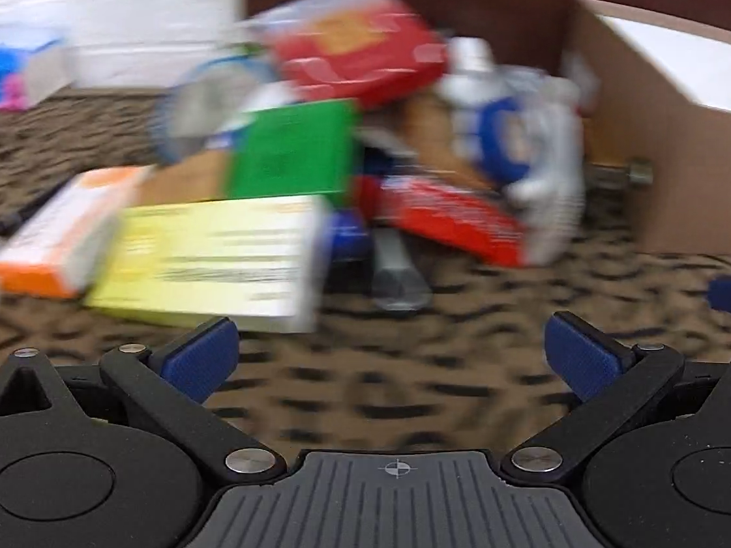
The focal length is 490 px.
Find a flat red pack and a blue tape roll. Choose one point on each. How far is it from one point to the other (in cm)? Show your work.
Flat red pack: pixel (452, 219), depth: about 28.4 cm
Blue tape roll: pixel (499, 139), depth: about 29.1 cm
Gap across the image: about 5.7 cm
Depth gap = 29.1 - 28.4 = 0.7 cm
Total distance = sqrt(gap across the image^2 + depth gap^2) = sqrt(5.7^2 + 0.7^2) = 5.7 cm
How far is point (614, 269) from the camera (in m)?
0.296
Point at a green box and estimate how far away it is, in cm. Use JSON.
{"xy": [296, 150], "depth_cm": 25.2}
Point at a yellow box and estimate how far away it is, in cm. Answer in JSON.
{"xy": [218, 262], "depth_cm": 22.2}
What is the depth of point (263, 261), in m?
0.218
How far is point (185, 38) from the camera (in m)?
0.504
